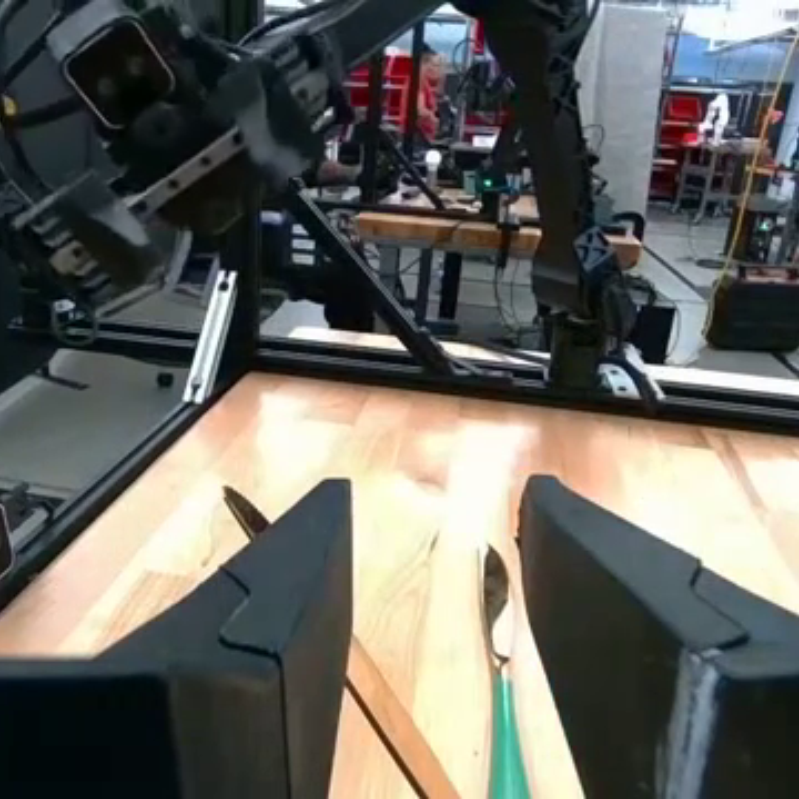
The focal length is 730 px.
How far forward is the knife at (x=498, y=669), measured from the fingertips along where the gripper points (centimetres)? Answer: 21.5 centimetres
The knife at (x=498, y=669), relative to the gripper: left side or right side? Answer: right
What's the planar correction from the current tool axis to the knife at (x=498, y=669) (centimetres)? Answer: right: 6.5 centimetres / down: 21.3 centimetres
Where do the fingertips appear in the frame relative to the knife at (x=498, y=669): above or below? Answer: above
